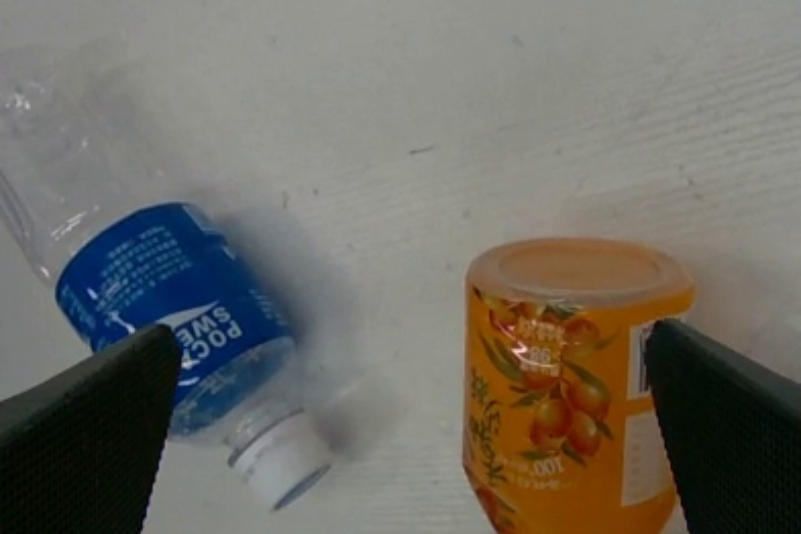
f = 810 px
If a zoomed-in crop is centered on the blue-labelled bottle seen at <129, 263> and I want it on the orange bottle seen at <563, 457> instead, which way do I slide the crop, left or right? Right.
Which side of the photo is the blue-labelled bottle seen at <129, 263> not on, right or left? Right.
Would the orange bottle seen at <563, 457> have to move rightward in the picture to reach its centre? No.
